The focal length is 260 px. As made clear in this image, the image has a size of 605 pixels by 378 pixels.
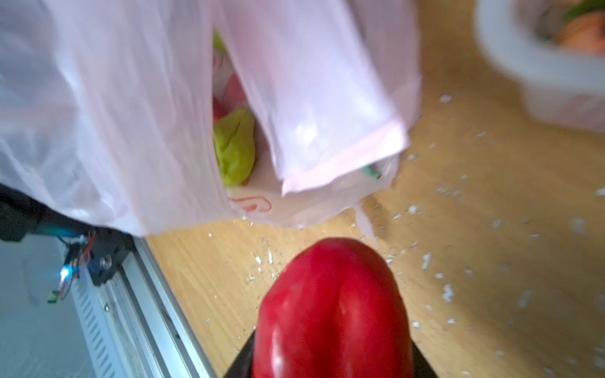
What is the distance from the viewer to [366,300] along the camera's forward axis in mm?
66

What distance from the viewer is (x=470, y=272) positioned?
17.4 centimetres

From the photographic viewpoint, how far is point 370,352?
0.061 meters

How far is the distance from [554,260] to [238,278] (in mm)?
257

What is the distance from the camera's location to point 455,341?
0.170 m

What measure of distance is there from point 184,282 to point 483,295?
0.961 feet

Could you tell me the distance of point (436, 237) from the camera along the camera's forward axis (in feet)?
0.622

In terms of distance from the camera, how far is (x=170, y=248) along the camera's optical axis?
331 mm

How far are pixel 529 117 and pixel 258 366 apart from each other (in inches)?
8.96

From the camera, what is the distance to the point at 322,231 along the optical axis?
23.6 centimetres

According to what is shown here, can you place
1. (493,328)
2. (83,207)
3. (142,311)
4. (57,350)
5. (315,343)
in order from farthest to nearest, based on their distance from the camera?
(57,350)
(142,311)
(493,328)
(83,207)
(315,343)

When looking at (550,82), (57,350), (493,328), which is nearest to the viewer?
(550,82)

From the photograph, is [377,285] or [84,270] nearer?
[377,285]

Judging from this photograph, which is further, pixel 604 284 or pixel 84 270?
pixel 84 270

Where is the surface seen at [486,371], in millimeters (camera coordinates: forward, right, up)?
(158, 119, -111)

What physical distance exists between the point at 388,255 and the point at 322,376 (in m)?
0.158

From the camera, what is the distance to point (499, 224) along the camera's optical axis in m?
0.172

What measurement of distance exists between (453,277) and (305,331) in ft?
0.524

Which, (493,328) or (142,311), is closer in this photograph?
(493,328)

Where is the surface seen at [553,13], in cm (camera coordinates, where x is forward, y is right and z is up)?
(14.3, 15.0, 9.9)

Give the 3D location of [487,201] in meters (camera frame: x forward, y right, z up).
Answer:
(0.179, 0.135, -0.009)

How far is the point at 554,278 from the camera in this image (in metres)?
0.151

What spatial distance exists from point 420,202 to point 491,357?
10.5 cm
